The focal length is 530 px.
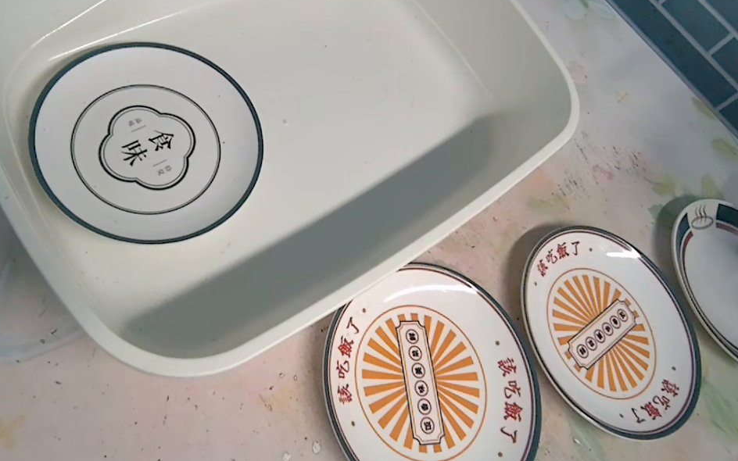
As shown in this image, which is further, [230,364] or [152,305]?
[152,305]

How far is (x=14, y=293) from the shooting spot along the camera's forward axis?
0.342m

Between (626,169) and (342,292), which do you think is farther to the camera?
(626,169)

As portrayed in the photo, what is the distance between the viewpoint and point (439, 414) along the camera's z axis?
42.7cm

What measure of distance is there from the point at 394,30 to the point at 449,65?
0.069 m

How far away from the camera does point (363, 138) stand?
0.500m

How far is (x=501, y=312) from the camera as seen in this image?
18.48 inches

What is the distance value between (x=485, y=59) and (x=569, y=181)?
0.151 meters

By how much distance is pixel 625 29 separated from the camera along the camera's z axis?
740 millimetres

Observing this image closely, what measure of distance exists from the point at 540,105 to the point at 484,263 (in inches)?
5.91

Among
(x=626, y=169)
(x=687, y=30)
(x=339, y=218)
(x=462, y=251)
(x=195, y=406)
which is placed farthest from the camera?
(x=687, y=30)

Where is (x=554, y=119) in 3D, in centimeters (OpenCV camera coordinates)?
(16.3, -9.3, 49.6)

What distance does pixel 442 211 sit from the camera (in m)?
0.486

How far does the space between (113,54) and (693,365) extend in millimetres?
584

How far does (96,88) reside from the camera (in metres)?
0.408

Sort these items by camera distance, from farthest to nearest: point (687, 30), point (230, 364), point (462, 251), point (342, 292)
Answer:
1. point (687, 30)
2. point (462, 251)
3. point (342, 292)
4. point (230, 364)

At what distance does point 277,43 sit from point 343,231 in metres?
0.194

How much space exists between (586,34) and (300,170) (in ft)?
1.495

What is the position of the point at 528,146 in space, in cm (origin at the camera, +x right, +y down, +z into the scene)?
(14.1, -7.1, 49.7)

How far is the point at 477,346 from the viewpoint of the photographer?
462mm

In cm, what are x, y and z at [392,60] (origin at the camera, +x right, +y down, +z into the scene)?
(2.0, -16.6, 55.2)

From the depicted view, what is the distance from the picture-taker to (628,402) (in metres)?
0.500

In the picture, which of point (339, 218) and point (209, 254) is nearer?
point (209, 254)
